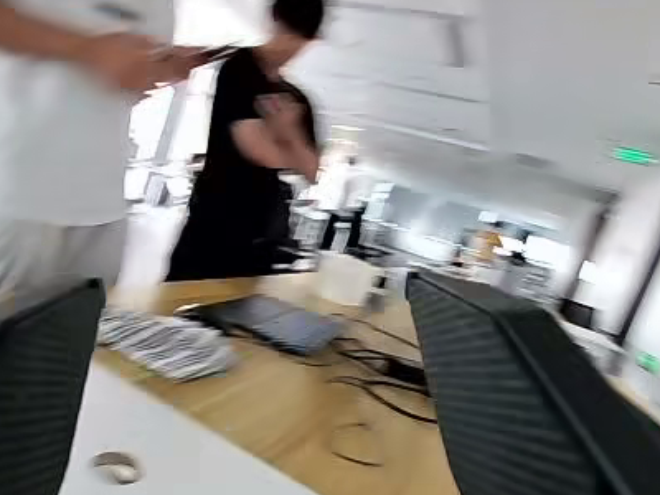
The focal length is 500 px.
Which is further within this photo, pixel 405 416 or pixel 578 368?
pixel 405 416

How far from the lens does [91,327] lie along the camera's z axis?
92 millimetres

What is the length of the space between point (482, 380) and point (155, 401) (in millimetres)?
529

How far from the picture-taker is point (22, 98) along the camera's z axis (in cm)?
72.0

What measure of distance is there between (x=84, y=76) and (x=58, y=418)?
32.60 inches

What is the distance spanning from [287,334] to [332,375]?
153 millimetres

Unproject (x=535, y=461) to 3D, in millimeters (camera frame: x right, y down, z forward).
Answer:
(26, 27, 69)

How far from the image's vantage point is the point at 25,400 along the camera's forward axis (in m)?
0.07

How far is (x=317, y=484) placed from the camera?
1.722ft

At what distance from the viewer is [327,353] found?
2.991ft

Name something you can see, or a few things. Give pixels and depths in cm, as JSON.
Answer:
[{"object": "wooden desk", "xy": [296, 410], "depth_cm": 65.5}]

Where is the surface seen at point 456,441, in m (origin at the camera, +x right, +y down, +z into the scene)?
(0.021, 0.032, 0.087)

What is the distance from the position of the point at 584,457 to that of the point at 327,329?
983 millimetres

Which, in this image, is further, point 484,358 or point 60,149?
point 60,149

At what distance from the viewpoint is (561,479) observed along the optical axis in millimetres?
65

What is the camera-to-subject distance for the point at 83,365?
0.290ft

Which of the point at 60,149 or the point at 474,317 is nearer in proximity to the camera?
the point at 474,317

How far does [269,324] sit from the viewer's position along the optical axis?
3.140 feet
